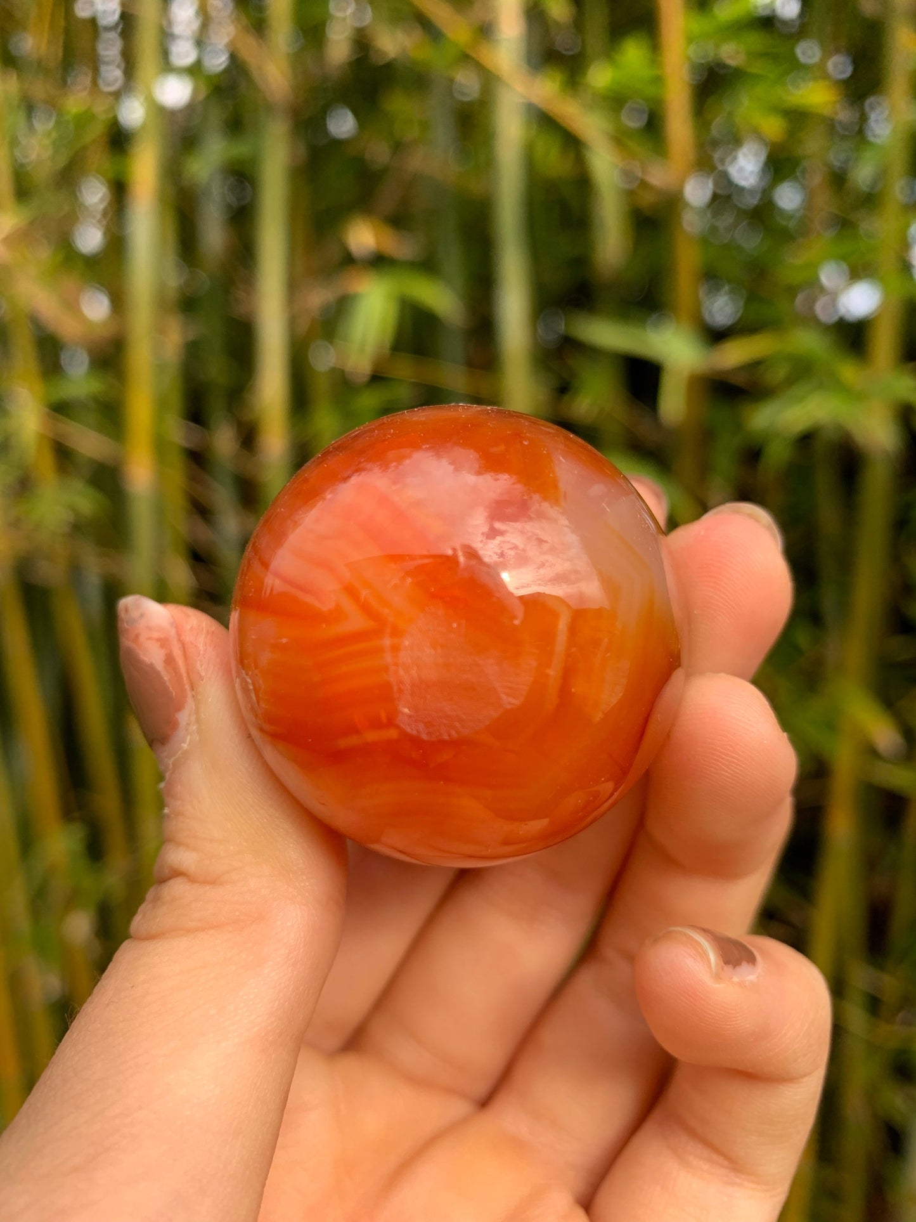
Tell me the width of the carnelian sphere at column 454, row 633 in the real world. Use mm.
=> Somewhere near 52 millimeters.
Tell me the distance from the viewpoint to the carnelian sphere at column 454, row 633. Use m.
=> That's 0.136 meters.
